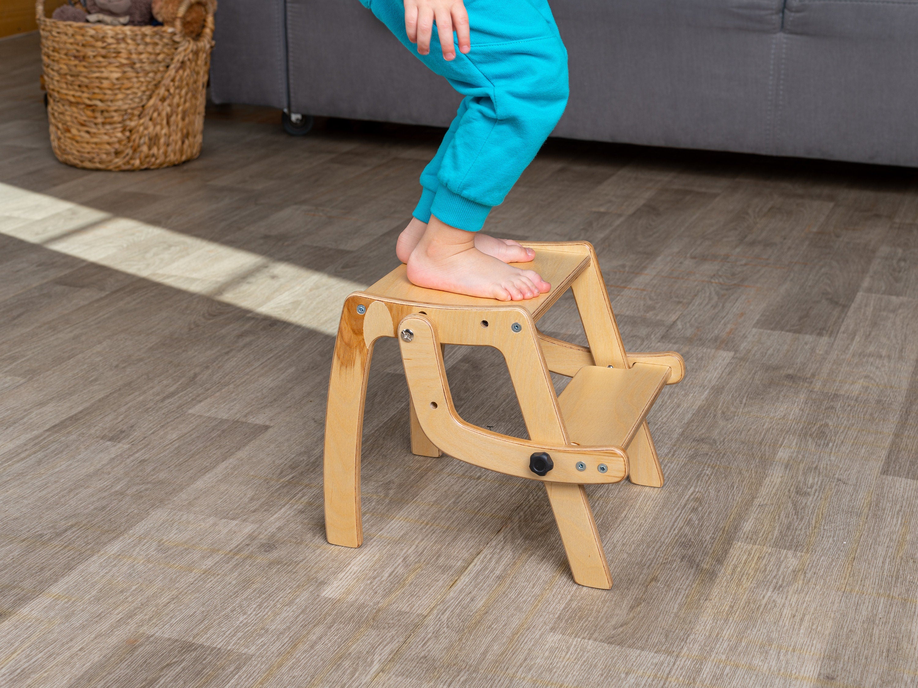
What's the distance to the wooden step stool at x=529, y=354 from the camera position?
About 1.52 m
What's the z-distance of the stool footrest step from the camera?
About 1.64 m
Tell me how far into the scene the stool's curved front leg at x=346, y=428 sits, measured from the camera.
About 1.59 m
